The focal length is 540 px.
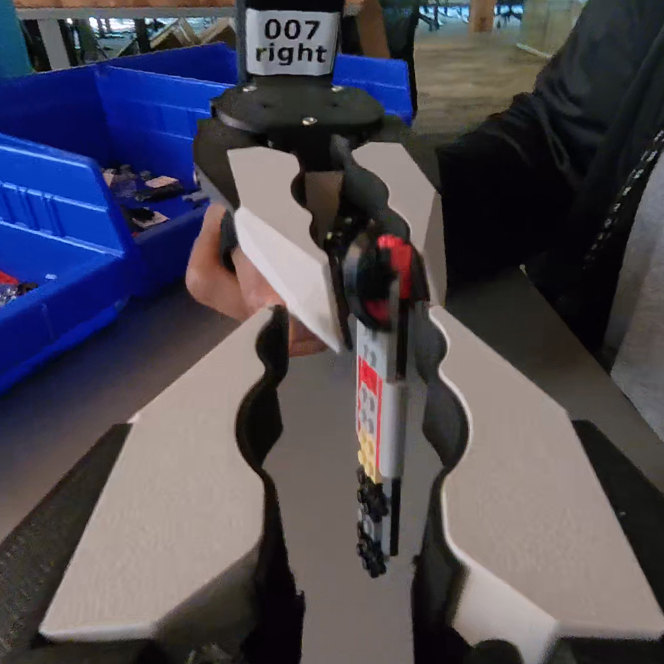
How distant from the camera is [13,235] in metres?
0.387

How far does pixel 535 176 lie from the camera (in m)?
0.395

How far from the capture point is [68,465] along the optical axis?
0.880ft

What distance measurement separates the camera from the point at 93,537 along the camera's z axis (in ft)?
0.241

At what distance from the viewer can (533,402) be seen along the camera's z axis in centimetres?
9.6

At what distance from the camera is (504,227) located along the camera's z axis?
0.393 metres

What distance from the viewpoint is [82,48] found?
291.4 cm
